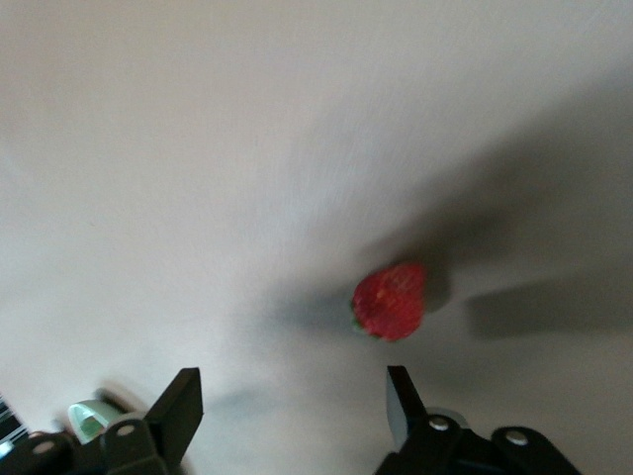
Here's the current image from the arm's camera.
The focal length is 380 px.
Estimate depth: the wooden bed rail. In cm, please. Not found.
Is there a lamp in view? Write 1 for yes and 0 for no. 0
